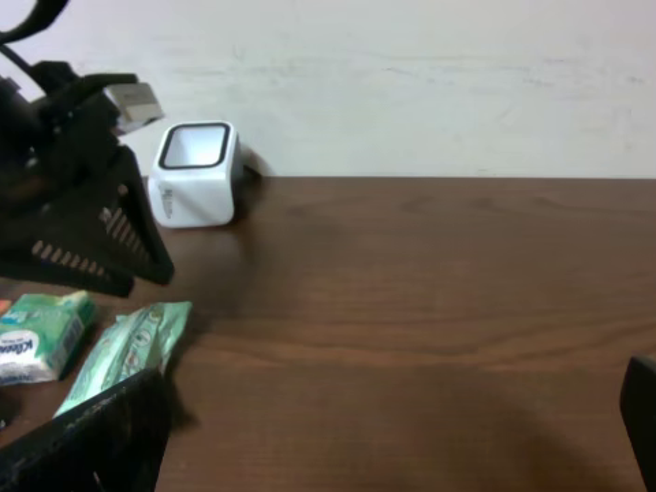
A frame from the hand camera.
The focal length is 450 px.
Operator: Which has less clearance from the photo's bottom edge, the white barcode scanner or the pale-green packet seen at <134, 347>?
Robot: The pale-green packet
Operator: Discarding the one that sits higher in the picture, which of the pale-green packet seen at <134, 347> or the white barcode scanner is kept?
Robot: The pale-green packet
